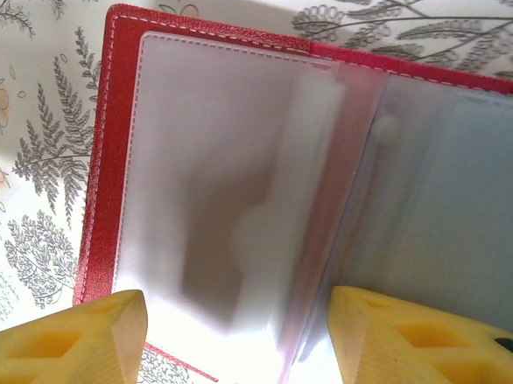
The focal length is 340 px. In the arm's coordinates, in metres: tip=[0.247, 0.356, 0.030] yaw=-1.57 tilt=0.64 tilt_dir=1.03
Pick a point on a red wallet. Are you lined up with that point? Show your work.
Red wallet: pixel (249, 147)
Going straight down, the gripper lands at: (251, 294)
Offset right in the picture ~ 0.002 m
Offset up in the picture ~ 0.042 m
Picture right, in the arm's axes = (cos(yaw), sin(yaw)) = (cos(-1.57), sin(-1.57)) = (0.001, -1.000)
Picture up, in the arm's axes = (-sin(yaw), cos(yaw)) = (1.000, 0.001)
Move = offset right * picture right + offset up * picture up = 0.002 * (0.001, -1.000) + 0.042 * (1.000, 0.001) = (0.042, -0.002) m
New position = tip + move = (0.247, 0.356) + (0.042, -0.002) = (0.289, 0.354) m
Length of the move = sqrt(0.042**2 + (-0.002)**2) = 0.042 m
Lined up (within 0.02 m)? 0.042 >= 0.02, so no
